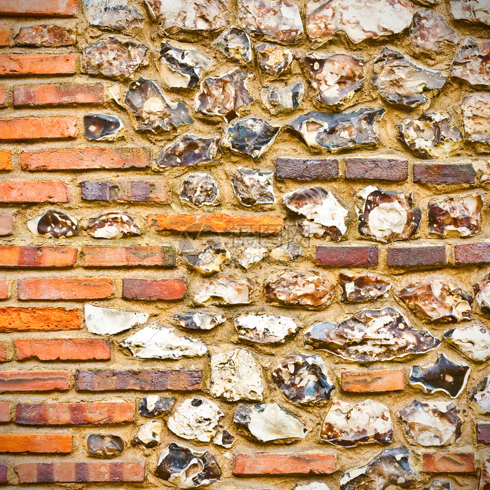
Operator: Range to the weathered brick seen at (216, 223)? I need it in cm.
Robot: 105.4 centimetres
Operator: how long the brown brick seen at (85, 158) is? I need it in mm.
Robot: 220 millimetres
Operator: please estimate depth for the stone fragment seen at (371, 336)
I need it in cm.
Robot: 105.1 centimetres
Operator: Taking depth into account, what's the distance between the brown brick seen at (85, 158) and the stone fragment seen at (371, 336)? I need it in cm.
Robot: 56.9 centimetres
